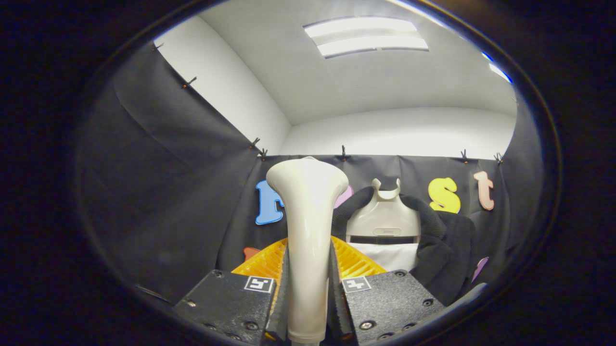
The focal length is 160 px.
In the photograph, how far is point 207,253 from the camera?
0.54 m

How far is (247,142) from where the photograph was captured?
40.08 inches

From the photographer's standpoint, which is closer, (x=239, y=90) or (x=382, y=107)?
(x=239, y=90)

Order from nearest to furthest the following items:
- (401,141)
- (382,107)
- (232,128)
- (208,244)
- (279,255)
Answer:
(279,255) → (208,244) → (232,128) → (401,141) → (382,107)

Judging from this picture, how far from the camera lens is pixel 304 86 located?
1.61m

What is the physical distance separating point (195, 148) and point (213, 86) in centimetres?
96.9

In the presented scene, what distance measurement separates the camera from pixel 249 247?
26.24 inches

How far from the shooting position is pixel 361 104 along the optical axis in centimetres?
172.0

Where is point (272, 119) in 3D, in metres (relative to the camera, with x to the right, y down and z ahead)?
(-0.526, -0.837, 1.890)

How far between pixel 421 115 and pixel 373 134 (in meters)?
0.74

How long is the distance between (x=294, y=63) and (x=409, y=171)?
5.538 feet

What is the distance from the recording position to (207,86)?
3.136 feet

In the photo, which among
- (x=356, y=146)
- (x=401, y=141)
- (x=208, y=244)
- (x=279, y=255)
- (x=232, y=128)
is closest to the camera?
(x=279, y=255)

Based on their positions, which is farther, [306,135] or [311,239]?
[306,135]

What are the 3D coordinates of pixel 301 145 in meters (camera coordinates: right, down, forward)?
(-0.132, -0.411, 1.849)

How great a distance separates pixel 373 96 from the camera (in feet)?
5.11

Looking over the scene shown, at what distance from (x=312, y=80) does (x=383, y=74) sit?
33.40 inches

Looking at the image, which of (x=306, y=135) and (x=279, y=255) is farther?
(x=306, y=135)

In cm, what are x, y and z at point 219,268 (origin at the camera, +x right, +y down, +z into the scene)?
(-48.2, 55.8, 54.2)

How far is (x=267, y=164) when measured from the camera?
3.468ft

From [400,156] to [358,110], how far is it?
52.22 inches

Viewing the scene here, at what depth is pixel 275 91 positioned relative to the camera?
1727 mm

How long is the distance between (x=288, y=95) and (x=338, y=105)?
673 mm
